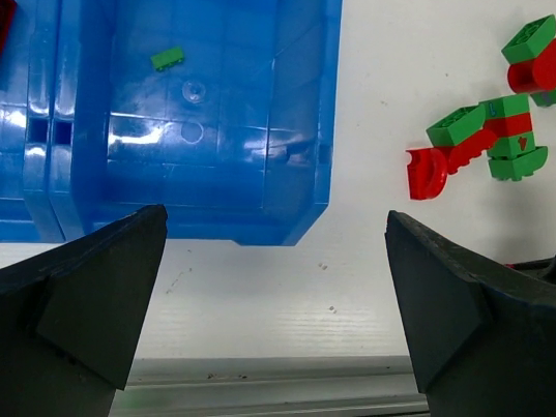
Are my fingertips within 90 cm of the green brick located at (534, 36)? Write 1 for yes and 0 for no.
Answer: 1
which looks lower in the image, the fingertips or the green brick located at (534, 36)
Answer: the fingertips
